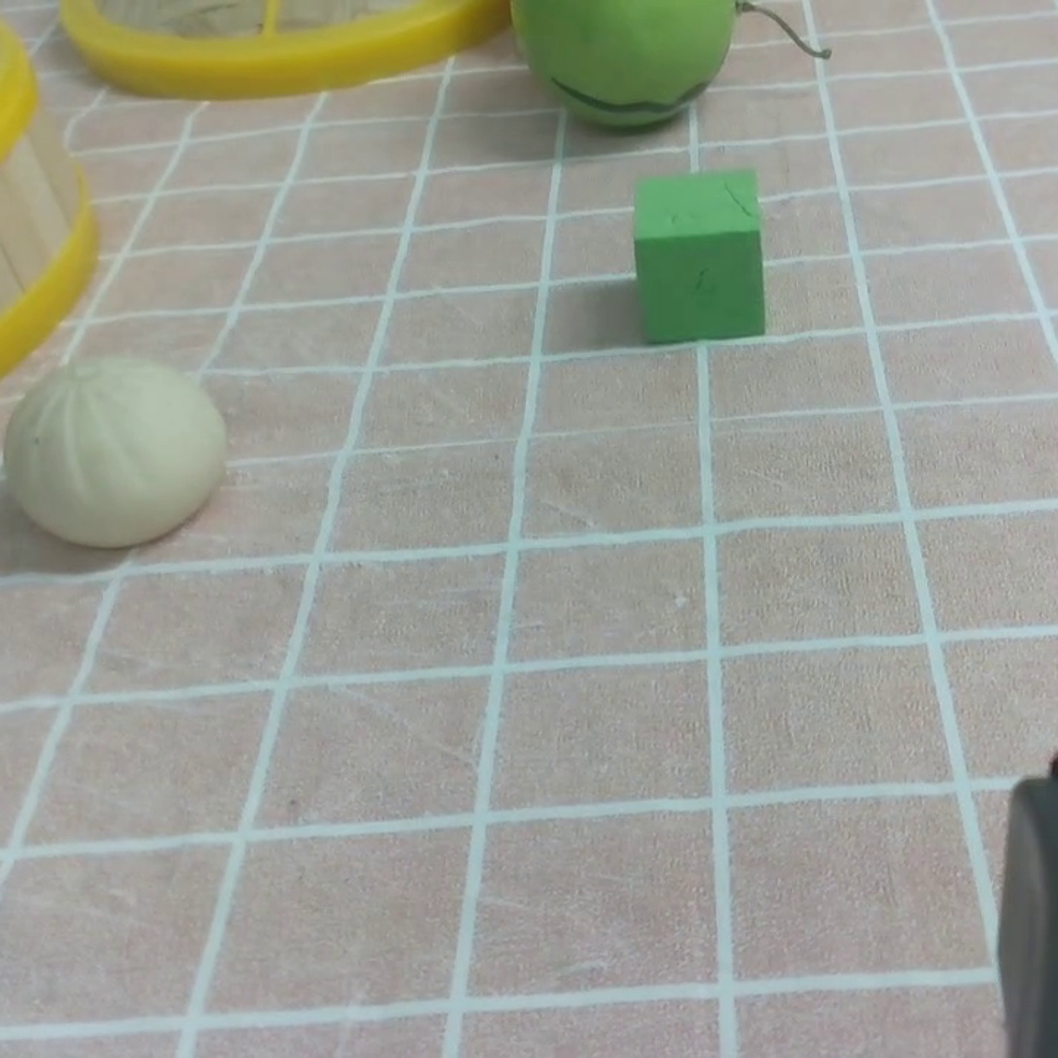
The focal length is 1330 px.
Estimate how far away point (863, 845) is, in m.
0.26
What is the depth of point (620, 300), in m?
0.40
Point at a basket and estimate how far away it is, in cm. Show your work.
Location: (182, 49)
Opposite edges: (77, 49), (460, 49)
Apparent span = 460 - 77 = 383 px
True span: about 15.7 cm
Distance = focal length * true span / apparent span = 1330 * 15.7 / 383 = 54.5 cm
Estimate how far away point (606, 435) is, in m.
0.35
